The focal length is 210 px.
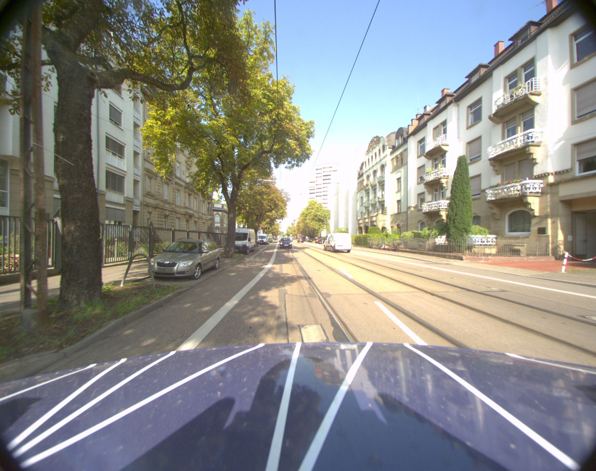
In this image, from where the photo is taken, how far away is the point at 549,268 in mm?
10867

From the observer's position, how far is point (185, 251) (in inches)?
327

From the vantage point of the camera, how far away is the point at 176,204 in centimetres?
2755

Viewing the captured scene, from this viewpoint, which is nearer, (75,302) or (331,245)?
(75,302)

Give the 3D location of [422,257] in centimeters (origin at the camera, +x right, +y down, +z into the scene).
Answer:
(1008, 157, 1709)

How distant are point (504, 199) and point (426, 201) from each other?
35.4 ft

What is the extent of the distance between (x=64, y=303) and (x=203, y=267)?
4.69 meters

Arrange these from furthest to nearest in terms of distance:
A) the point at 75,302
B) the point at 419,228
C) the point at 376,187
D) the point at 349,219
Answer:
the point at 349,219
the point at 376,187
the point at 419,228
the point at 75,302

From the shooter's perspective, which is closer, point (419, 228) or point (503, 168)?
point (503, 168)

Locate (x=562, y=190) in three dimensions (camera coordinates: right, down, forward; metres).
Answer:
(16.73, -2.99, 13.32)

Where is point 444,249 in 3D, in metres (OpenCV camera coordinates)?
(13.04, 1.02, 18.72)

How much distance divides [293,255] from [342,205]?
48.6 m

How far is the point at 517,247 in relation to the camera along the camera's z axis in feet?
51.2

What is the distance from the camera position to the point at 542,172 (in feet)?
46.7

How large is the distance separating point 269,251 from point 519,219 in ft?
71.3

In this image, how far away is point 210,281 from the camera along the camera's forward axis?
840 cm

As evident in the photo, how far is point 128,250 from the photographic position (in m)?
11.0

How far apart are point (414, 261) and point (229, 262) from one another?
519 inches

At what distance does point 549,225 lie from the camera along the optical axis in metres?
13.9

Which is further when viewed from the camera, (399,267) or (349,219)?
(349,219)

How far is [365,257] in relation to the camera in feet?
58.0

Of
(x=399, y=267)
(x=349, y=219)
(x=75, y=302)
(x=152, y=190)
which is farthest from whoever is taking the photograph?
(x=349, y=219)

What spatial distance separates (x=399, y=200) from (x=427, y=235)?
53.4ft
